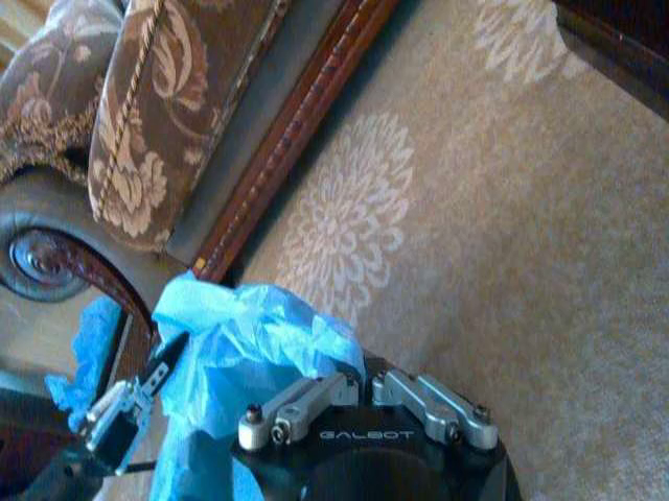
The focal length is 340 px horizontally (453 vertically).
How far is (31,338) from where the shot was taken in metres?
1.97

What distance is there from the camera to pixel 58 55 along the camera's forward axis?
777 mm

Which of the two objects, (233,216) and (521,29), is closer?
(521,29)

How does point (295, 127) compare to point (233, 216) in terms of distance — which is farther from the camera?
point (233, 216)

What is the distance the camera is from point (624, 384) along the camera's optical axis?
300 mm

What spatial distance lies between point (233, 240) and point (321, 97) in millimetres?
378

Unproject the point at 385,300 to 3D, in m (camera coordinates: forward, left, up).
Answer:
(0.569, -0.079, -0.054)

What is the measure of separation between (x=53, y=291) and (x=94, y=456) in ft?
2.55

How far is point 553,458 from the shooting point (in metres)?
0.32

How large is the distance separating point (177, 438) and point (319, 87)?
603 millimetres

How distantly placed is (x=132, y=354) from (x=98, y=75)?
37.42 inches

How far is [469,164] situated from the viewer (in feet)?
1.70

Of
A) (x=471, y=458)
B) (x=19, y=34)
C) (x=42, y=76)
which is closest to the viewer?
(x=471, y=458)

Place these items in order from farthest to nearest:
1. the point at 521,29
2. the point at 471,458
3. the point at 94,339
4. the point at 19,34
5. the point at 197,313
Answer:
1. the point at 19,34
2. the point at 94,339
3. the point at 521,29
4. the point at 197,313
5. the point at 471,458

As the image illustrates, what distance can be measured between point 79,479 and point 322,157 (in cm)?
70.7

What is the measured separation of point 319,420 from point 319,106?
70.1cm

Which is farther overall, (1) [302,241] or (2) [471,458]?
(1) [302,241]

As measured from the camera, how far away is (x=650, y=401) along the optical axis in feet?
0.93

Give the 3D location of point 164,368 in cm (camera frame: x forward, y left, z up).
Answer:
(37.0, 18.9, -9.2)

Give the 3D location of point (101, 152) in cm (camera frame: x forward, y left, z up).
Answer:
(70.5, 49.3, 16.3)

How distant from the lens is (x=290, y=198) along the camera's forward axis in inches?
38.57

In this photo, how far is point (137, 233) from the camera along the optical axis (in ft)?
2.55

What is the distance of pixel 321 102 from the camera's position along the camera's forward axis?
30.29 inches
